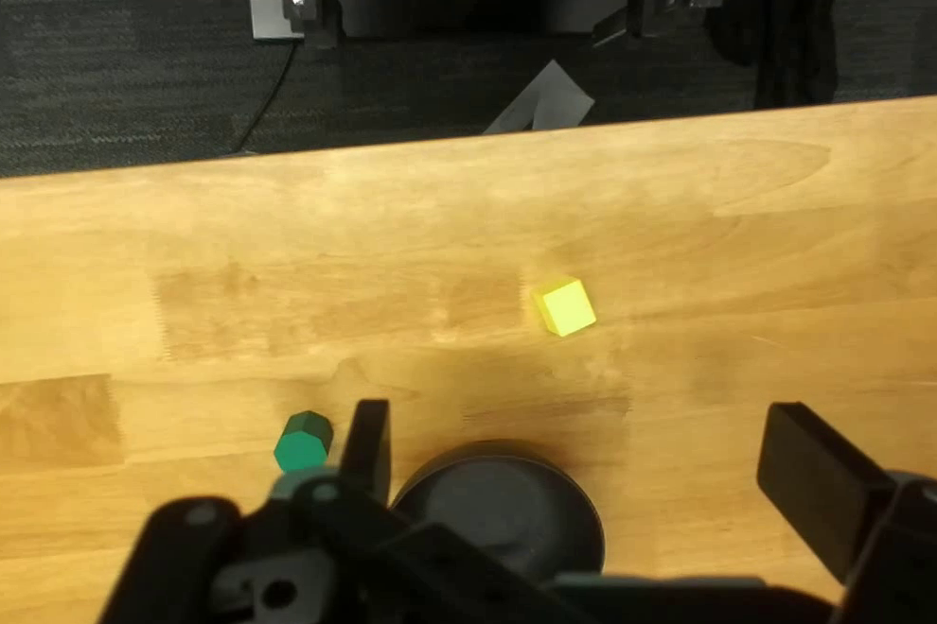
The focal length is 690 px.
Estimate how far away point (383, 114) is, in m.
1.27
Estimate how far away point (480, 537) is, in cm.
58.3
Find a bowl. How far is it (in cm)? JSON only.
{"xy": [516, 511], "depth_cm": 57.6}
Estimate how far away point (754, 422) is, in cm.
55.7
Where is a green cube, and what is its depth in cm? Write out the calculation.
Position in the image: (303, 442)
Edge pixels: (280, 435), (329, 454)
Span in the image = √((329 − 280)² + (454 − 435)²) = 53 px
True span ≈ 3.8 cm
Depth = focal length × true span / span in the image = 690 × 3.8 / 53 = 49.5 cm
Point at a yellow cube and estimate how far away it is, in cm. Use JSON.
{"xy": [568, 307], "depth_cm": 50.2}
